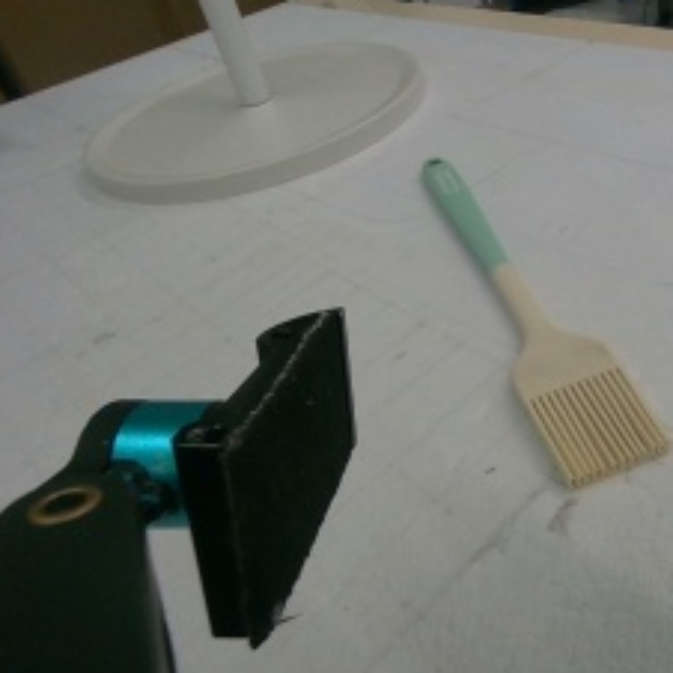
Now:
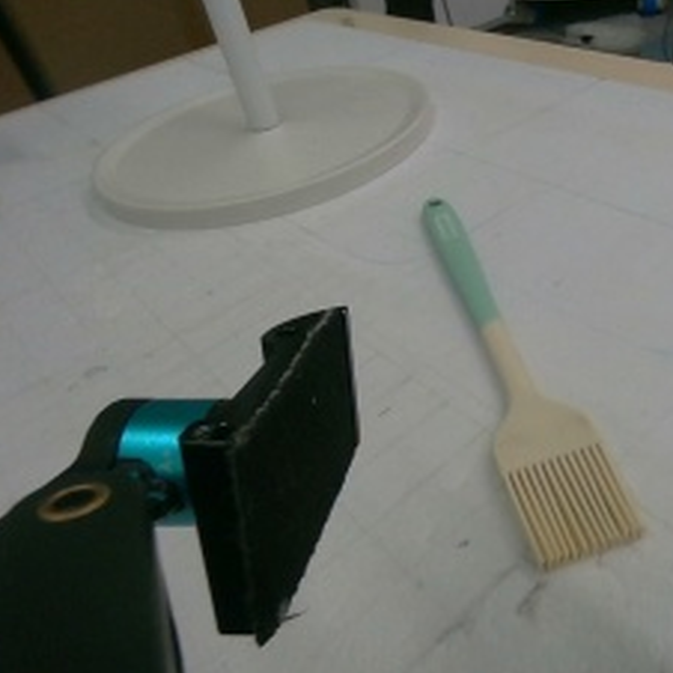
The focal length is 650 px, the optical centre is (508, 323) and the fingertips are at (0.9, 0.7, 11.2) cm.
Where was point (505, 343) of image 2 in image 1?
[516, 285]
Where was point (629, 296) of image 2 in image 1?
[636, 236]
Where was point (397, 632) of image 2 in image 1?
[431, 555]
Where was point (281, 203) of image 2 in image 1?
[279, 172]
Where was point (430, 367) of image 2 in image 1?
[442, 313]
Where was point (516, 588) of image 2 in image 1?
[546, 506]
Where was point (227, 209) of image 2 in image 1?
[225, 180]
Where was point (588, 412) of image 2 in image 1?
[605, 341]
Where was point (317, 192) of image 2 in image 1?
[314, 159]
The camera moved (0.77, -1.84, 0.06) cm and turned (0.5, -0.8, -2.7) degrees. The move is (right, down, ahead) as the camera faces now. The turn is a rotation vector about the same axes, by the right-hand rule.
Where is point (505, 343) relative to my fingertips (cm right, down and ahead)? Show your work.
Match in image 1: (516, 285)
Lens distortion: small
Corrected for the turn = (516, 285) rotated by (-0.5, 0.8, 2.7) degrees = (527, 291)
Parallax in y = 291 - 343 = -52 px
Pixels from centre = 291 - 323 = -32 px
Depth = (focal length * move down - pixels from centre * move ahead) / parallax = (650 * (-1.84) - (-32) * 0.06) / (-52) = (-1196 - (-1.92)) / (-52) = -1194.08 / (-52) = 23.0 cm
Right of the camera = (x - centre x) * depth / focal length = (505 - 508) * 23.0 / 650 = -0.1 cm
Down from the camera = (y - centre y) * depth / focal length = (343 - 323) * 23.0 / 650 = 0.7 cm
From the fingertips = (right, down, depth) - fingertips = (-0.1, 0.7, 23.0) - (0.9, 0.7, 11.2) = (-1.0, 0.0, 11.8) cm
Between the fingers? no
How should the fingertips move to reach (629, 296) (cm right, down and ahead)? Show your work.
Match in image 1: (636, 236)
Lens distortion: small
Corrected for the turn = (636, 236) rotated by (-0.5, 0.8, 2.7) degrees = (649, 248)
Parallax in y = 248 - 296 = -48 px
Pixels from centre = 248 - 323 = -75 px
Depth = (focal length * move down - pixels from centre * move ahead) / parallax = (650 * (-1.84) - (-75) * 0.06) / (-48) = (-1196 - (-4.5)) / (-48) = -1191.5 / (-48) = 24.8 cm
Right of the camera = (x - centre x) * depth / focal length = (629 - 508) * 24.8 / 650 = 4.6 cm
Down from the camera = (y - centre y) * depth / focal length = (296 - 323) * 24.8 / 650 = -1.0 cm
From the fingertips = (right, down, depth) - fingertips = (4.6, -1.0, 24.8) - (0.9, 0.7, 11.2) = (3.7, -1.7, 13.6) cm
Between the fingers? no
